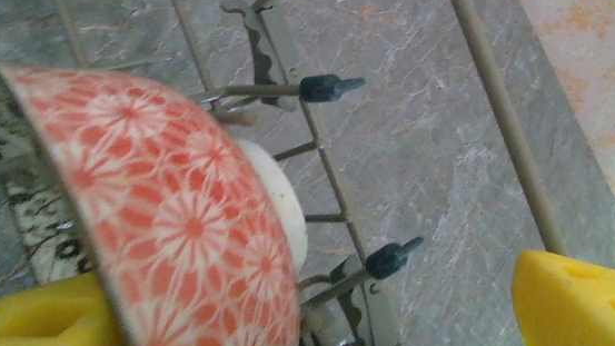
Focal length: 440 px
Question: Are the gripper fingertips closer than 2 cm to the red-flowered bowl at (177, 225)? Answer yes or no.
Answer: No

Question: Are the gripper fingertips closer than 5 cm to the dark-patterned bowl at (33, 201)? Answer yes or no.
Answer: No

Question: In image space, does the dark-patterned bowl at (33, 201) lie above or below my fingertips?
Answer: Above

